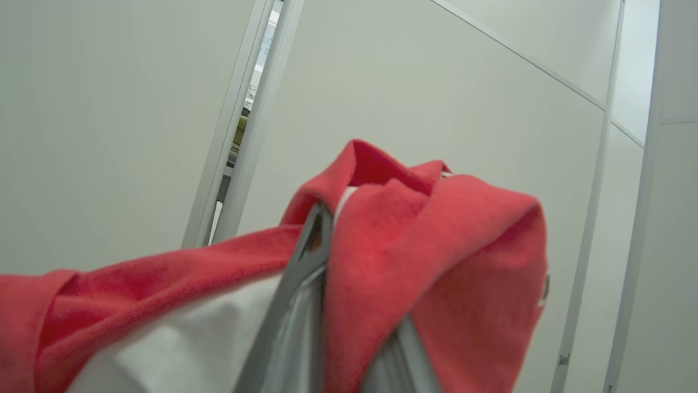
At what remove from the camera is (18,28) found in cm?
40.6

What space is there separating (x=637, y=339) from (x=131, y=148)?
4.028 ft

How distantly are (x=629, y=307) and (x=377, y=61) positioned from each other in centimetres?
94.6

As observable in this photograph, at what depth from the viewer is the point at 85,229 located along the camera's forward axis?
456 millimetres

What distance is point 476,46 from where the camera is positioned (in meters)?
0.797

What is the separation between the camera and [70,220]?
447mm

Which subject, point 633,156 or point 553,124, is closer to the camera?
point 553,124

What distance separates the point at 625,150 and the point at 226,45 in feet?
3.957

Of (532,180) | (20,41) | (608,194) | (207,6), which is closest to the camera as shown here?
(20,41)

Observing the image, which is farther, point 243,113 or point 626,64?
point 626,64

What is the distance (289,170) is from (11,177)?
0.387 meters

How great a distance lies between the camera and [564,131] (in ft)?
3.251

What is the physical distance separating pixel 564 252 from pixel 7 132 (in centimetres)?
130.2

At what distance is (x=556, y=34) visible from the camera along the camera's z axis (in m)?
0.950

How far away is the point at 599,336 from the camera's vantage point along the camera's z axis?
1038mm

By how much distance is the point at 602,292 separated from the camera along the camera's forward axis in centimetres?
105.3

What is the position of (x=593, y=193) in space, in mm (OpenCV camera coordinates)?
(769, -11, 1037)

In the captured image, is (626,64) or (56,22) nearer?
(56,22)

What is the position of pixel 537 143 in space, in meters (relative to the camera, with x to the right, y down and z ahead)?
(0.530, -0.149, 0.932)

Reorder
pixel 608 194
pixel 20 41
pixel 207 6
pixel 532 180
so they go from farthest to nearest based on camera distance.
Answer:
pixel 608 194 > pixel 532 180 > pixel 207 6 > pixel 20 41

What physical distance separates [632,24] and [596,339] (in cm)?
104.7

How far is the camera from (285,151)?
0.590m

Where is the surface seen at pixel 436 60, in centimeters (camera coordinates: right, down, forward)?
(19.6, -30.5, 74.1)
